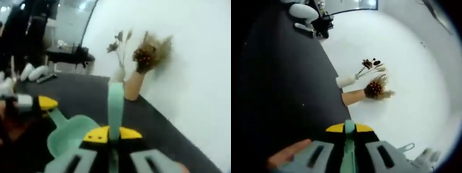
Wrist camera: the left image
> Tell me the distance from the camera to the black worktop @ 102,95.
The camera is 41.1 centimeters from the black worktop @ 102,95.
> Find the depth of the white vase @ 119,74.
Around 48.8 centimeters.
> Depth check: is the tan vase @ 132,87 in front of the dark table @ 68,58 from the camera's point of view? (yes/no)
yes
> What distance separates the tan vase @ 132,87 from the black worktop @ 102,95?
Around 14.1 centimeters, point to point.
